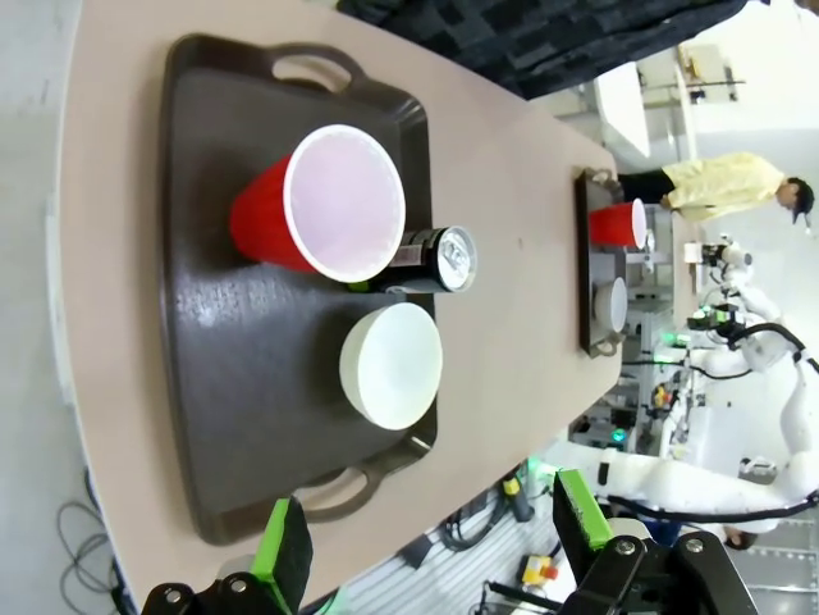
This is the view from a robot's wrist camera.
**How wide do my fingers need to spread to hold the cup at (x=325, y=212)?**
11.0 cm

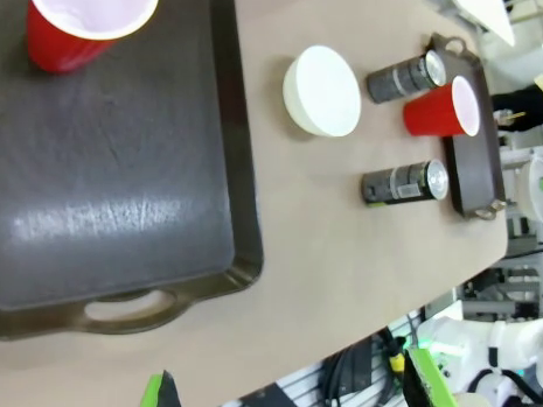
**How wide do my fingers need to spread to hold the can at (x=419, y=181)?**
4.5 cm

